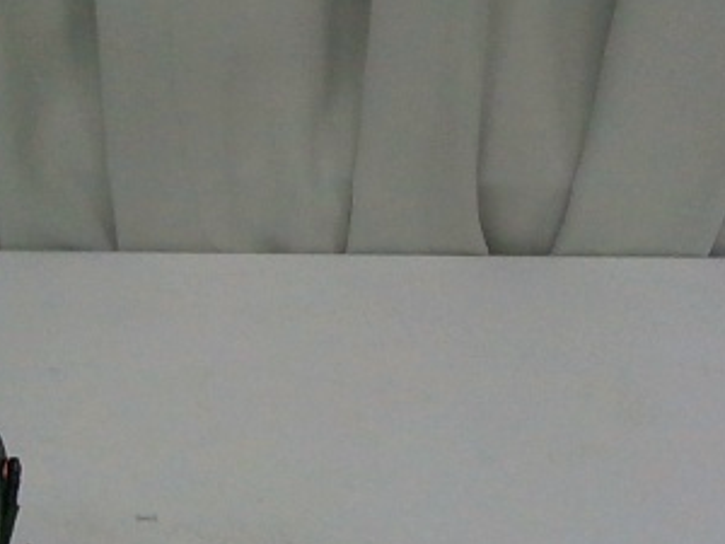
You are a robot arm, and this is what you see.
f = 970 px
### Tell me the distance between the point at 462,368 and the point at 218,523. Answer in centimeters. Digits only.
17

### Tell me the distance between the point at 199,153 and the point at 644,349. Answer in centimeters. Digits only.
27

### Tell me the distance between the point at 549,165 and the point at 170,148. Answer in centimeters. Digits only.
22

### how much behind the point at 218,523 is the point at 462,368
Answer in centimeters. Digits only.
10

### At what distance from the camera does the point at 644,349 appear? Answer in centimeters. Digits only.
55

